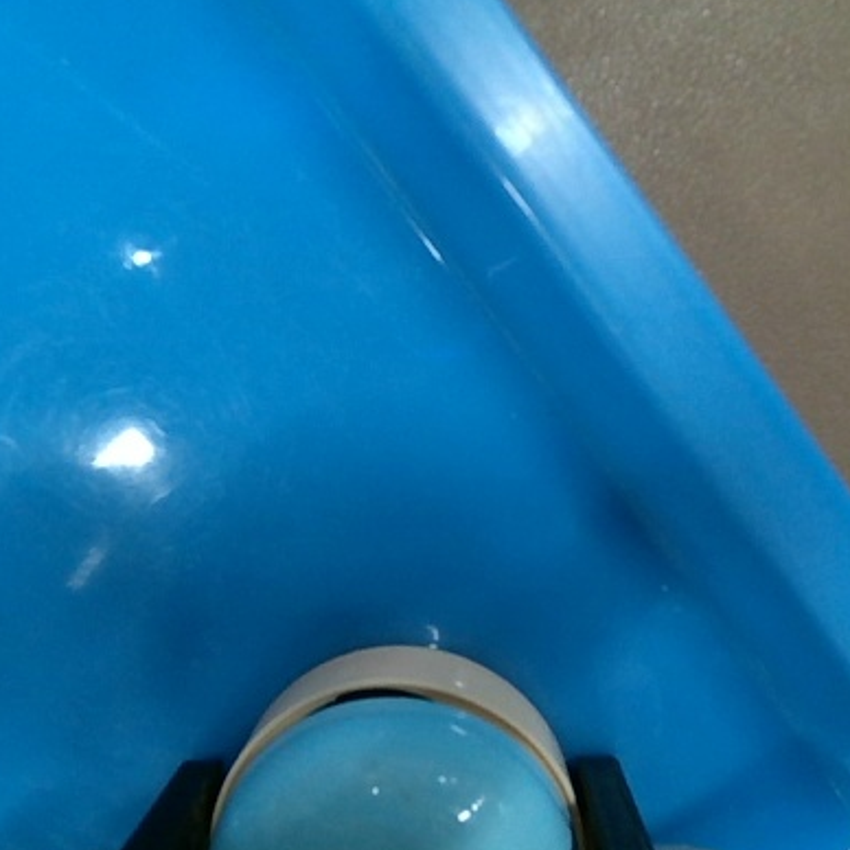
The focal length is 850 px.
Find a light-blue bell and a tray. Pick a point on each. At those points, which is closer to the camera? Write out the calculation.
Light-blue bell: pixel (395, 833), depth ≈ 11.7 cm
Tray: pixel (189, 395), depth ≈ 14.0 cm
Comparison: 11.7 < 14.0
Answer: light-blue bell
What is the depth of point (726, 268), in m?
0.137
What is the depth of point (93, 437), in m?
0.142
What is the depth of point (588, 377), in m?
0.120
